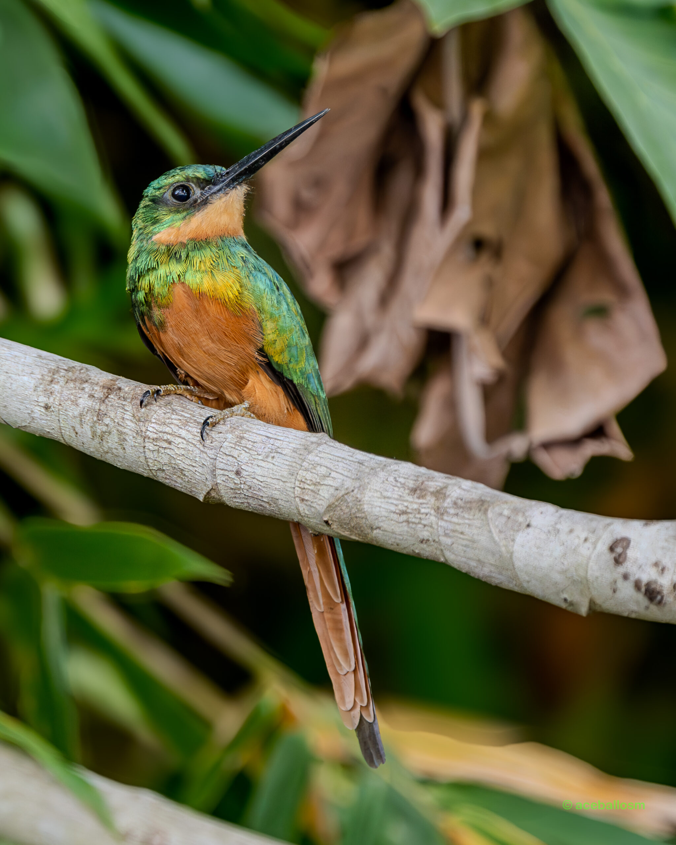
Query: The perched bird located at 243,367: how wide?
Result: 0.057 m
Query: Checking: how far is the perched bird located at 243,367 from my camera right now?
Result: 0.411 m
